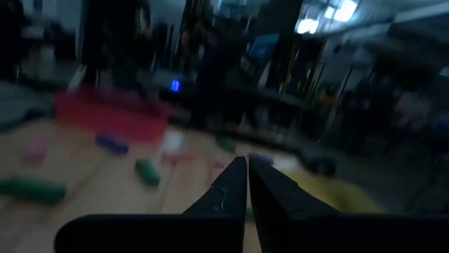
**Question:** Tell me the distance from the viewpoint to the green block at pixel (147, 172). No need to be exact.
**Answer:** ~42 cm

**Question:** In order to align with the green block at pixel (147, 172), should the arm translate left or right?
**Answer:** Left

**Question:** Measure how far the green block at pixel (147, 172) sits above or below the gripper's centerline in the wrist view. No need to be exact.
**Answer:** Down by 17 cm

